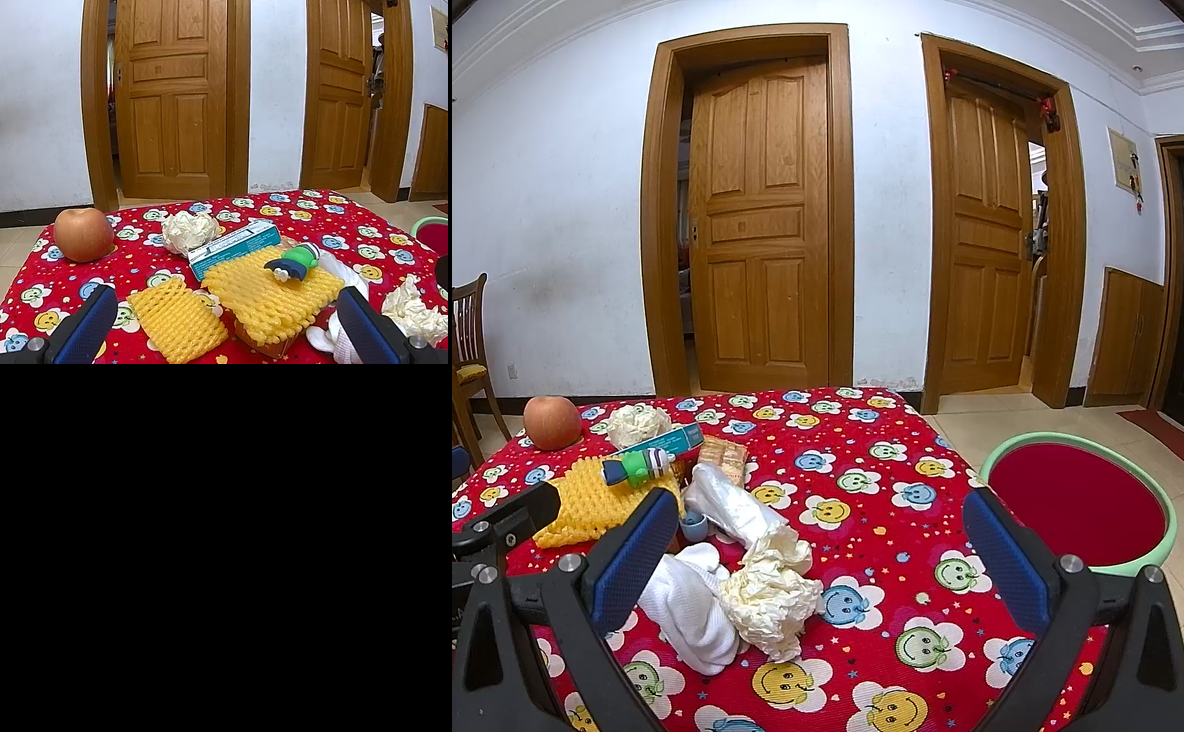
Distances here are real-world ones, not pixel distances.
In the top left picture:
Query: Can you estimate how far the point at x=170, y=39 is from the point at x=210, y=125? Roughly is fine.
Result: 2ft
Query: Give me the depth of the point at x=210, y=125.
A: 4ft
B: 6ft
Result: B: 6ft
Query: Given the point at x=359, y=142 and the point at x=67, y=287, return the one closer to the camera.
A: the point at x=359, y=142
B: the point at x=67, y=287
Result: B: the point at x=67, y=287
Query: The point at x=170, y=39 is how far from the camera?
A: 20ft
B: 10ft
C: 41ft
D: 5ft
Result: D: 5ft
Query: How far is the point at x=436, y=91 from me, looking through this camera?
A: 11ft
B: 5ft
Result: B: 5ft
